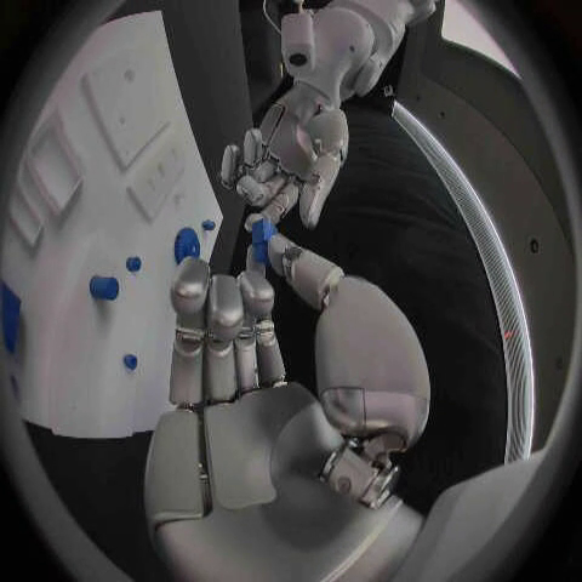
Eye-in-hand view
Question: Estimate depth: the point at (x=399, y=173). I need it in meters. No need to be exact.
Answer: ~1.03 m

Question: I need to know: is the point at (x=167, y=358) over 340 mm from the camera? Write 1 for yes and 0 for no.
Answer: 0

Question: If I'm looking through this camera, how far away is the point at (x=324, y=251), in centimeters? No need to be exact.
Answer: ~81 cm

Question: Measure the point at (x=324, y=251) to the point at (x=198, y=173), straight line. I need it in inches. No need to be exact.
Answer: ~26 in

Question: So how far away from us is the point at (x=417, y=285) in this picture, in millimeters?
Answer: ~709 mm

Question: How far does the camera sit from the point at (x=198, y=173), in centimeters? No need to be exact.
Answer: ~26 cm

